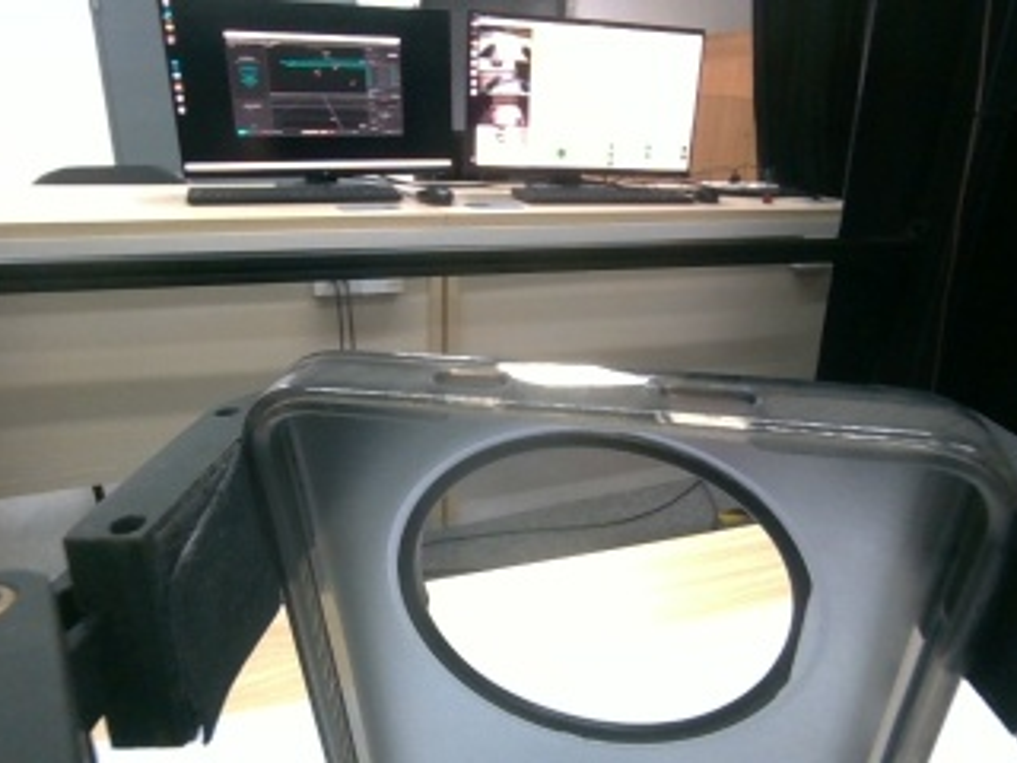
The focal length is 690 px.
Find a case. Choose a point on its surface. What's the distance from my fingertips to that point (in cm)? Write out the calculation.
Where the fingertips would meet: pixel (571, 426), depth ≈ 11.4 cm
Case: pixel (866, 472), depth ≈ 7.2 cm
Forward = object depth - fingertip depth = 7.2 - 11.4 = -4.2 cm
Right of the fingertips ≈ 2.8 cm
Down from the fingertips ≈ 0.2 cm
Total distance = √(forward² + right² + down²) = √((-4.2)² + 2.8² + 0.2²) = 5.1 cm
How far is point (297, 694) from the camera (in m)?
0.339
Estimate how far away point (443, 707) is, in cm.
9.5
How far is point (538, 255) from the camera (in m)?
1.065
